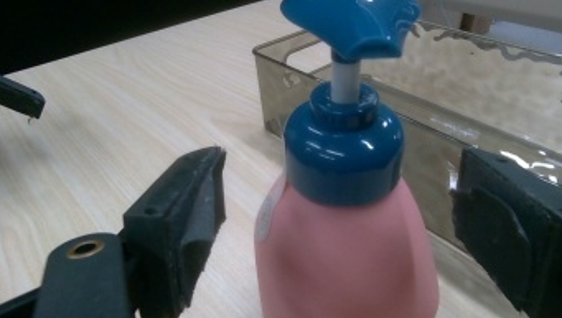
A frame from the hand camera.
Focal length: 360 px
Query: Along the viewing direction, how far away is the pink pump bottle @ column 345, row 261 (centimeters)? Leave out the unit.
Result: 10.8
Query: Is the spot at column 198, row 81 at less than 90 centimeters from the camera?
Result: yep
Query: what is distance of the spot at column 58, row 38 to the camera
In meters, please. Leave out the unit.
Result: 0.949
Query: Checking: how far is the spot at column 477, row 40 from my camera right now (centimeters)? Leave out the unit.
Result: 29.3
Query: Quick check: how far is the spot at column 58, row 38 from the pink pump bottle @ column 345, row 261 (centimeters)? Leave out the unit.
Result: 108.4
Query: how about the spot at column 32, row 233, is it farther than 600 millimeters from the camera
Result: nope
